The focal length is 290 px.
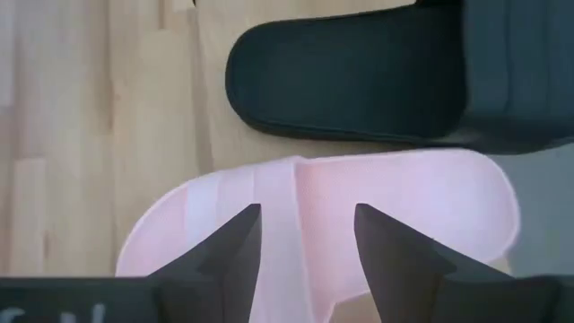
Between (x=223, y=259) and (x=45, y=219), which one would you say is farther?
(x=45, y=219)

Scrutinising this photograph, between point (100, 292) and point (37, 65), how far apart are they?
0.516 m

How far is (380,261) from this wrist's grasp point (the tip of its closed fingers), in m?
0.032

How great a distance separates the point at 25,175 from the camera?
1.240 ft

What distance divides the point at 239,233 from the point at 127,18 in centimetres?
45.5

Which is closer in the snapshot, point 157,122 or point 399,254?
point 399,254

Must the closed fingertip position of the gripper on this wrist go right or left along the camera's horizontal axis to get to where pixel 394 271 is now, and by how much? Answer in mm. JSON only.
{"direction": "right", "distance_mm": 19}

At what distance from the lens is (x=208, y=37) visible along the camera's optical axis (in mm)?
402

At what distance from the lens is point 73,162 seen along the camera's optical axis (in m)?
0.378

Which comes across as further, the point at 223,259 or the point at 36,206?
the point at 36,206

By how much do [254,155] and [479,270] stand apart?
1.060 feet

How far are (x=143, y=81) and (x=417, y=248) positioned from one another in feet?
1.366

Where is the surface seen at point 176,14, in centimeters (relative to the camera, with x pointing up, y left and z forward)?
(21.1, 15.3, 41.0)

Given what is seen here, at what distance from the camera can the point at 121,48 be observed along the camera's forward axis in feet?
1.324

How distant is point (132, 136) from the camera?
382 mm

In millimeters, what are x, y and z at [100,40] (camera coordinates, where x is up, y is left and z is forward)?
(173, 261, 407)

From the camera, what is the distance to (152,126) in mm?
383

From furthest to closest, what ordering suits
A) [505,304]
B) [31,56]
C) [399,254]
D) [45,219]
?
[31,56]
[45,219]
[399,254]
[505,304]

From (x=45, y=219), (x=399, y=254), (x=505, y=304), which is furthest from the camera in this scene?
(x=45, y=219)

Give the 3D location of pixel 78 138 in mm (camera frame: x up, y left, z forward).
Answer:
(32, 275, 384)

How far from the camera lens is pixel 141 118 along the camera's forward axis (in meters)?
0.385

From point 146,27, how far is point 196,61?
0.093m

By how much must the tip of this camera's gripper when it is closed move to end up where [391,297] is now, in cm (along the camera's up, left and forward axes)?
(-1.9, -1.9, -3.0)

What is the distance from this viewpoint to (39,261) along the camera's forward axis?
1.180 feet

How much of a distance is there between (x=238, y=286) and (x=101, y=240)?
370mm

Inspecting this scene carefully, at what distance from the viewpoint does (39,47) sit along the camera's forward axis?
0.409m

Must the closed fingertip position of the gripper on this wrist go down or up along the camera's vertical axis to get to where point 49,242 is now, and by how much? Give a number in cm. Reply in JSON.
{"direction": "down", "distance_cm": 8.2}
